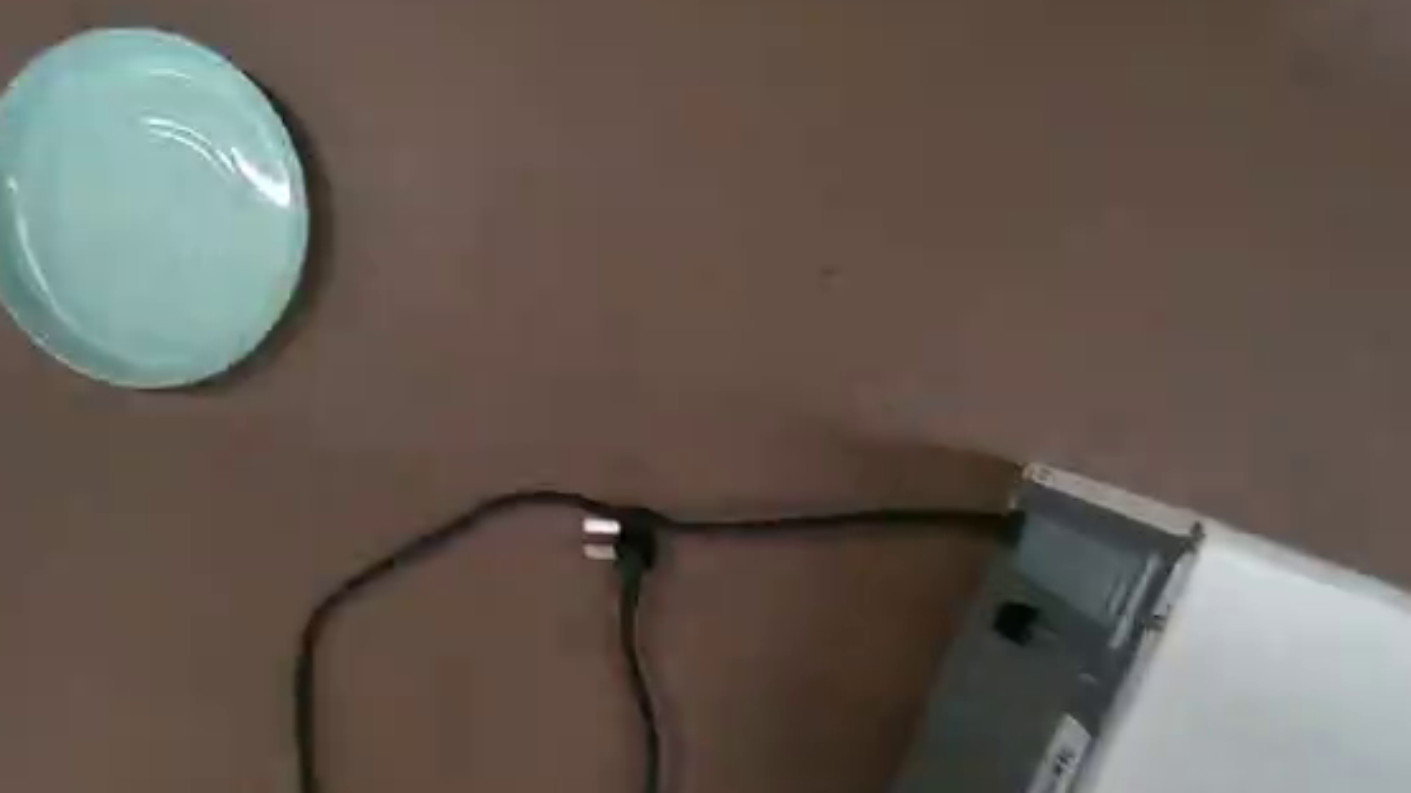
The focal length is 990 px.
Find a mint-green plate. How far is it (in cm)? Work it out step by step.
Location: (138, 176)
Edges: (12, 81), (266, 334)
Apparent span = sqrt((266 - 12)^2 + (334 - 81)^2) = 359 px
Physical span: about 18.0 cm
Depth = focal length * physical span / apparent span = 990 * 18.0 / 359 = 49.6 cm
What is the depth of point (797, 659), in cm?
54.1
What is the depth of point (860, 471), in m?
0.53
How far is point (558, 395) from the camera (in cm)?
52.6
